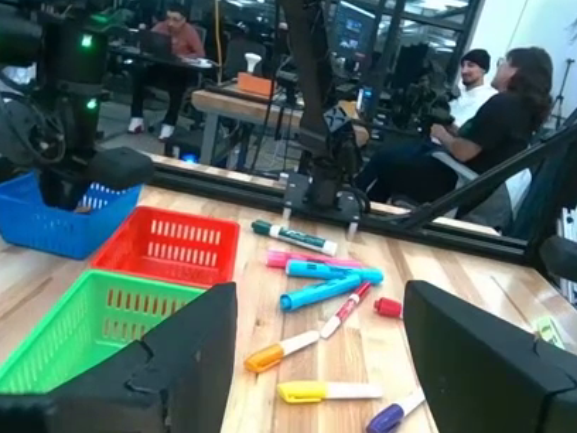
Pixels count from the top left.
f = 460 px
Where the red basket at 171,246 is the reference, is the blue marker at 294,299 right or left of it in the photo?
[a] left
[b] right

b

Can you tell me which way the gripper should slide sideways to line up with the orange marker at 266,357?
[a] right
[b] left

b

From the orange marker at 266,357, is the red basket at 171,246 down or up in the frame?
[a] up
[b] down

a

